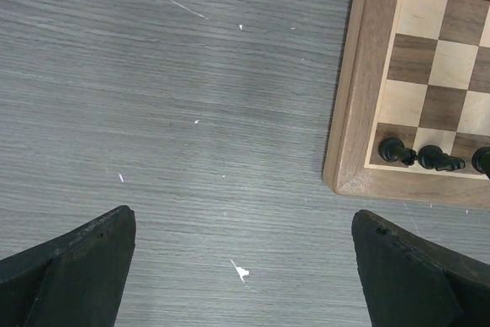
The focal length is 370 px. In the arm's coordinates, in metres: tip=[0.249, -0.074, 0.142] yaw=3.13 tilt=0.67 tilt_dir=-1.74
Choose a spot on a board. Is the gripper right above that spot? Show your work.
Board: pixel (454, 58)
Where the gripper would land: (223, 158)
Offset right in the image ~ 0.156 m
Offset up in the image ~ 0.072 m
Image right, in the arm's axes = (cos(yaw), sin(yaw)) = (cos(3.13), sin(3.13)) = (-1.000, 0.012)
Image up, in the arm's axes = (-sin(yaw), cos(yaw)) = (-0.012, -1.000)
Move = offset right * image right + offset up * image up = 0.156 * (-1.000, 0.012) + 0.072 * (-0.012, -1.000) = (-0.157, -0.070) m
New position = tip + move = (0.249, -0.074) + (-0.157, -0.070) = (0.092, -0.144) m
Distance to move = sqrt((-0.157)**2 + (-0.070)**2) = 0.172 m
Lined up (within 0.02 m)? 0.172 >= 0.02, so no
